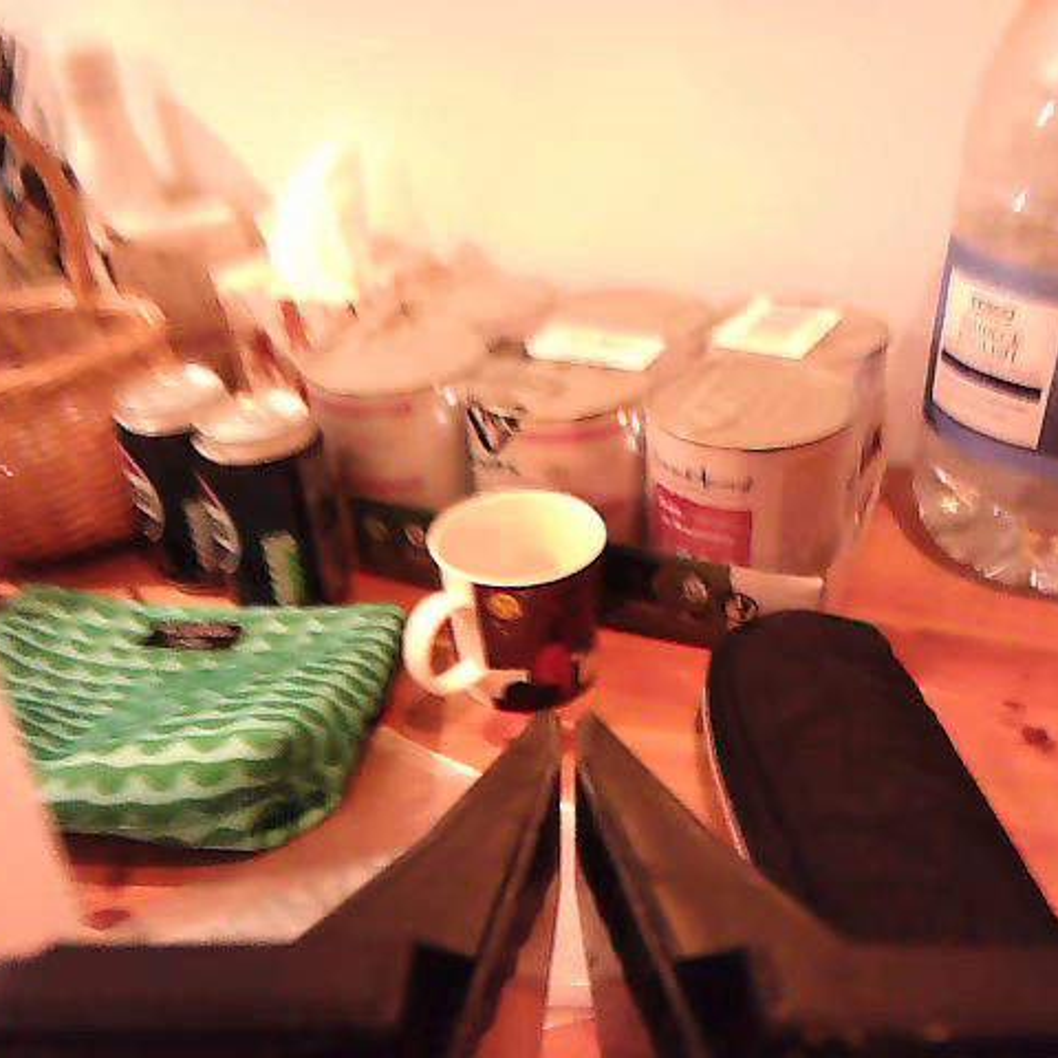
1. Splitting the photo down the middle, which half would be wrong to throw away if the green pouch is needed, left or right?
Left
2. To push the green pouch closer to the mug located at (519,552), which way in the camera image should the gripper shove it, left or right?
Right
